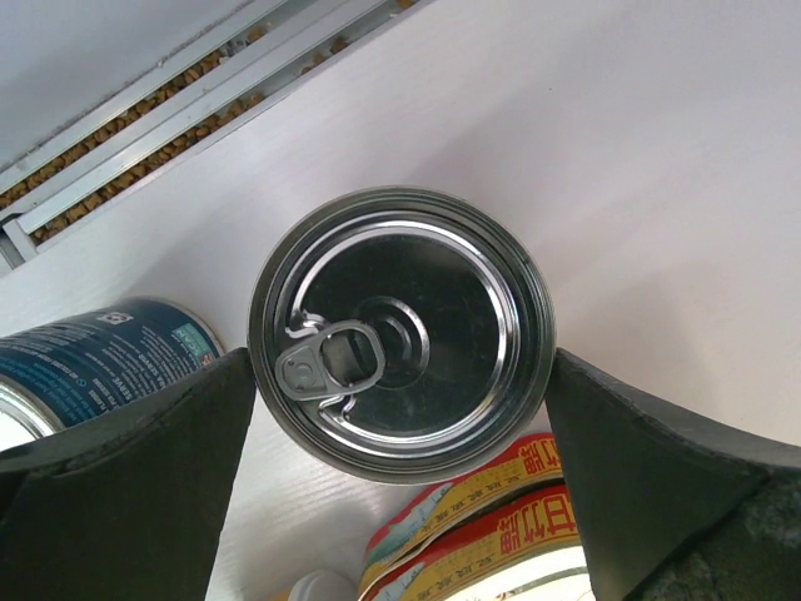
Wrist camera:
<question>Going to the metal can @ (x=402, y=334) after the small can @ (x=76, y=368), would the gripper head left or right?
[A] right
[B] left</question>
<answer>A</answer>
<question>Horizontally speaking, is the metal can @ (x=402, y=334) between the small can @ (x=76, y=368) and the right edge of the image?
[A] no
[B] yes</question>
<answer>B</answer>
